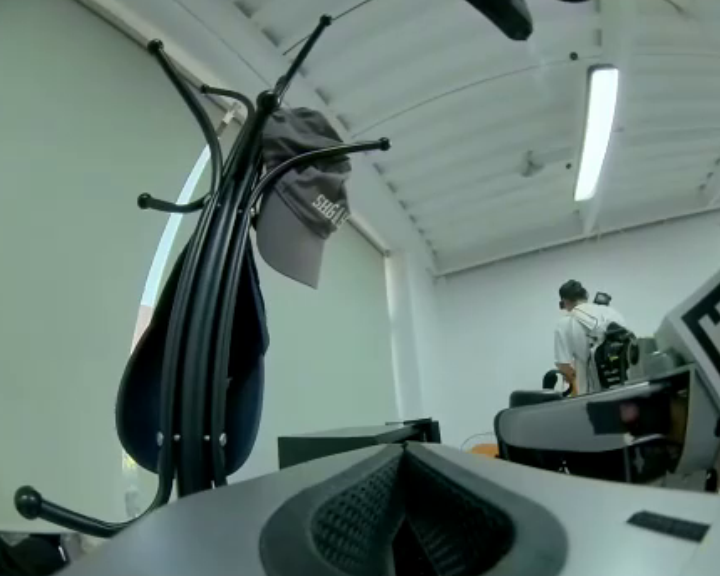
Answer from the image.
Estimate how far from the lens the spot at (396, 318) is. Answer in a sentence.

Measured from the camera, the spot at (396, 318) is 2.27 metres away.

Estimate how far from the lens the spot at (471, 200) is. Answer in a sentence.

Measured from the camera, the spot at (471, 200) is 2.40 metres away.

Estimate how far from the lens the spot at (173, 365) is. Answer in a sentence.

Measured from the camera, the spot at (173, 365) is 0.19 metres away.

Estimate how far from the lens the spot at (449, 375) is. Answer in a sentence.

Measured from the camera, the spot at (449, 375) is 2.72 metres away.

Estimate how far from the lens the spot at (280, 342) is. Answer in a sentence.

Measured from the camera, the spot at (280, 342) is 1.19 metres away.

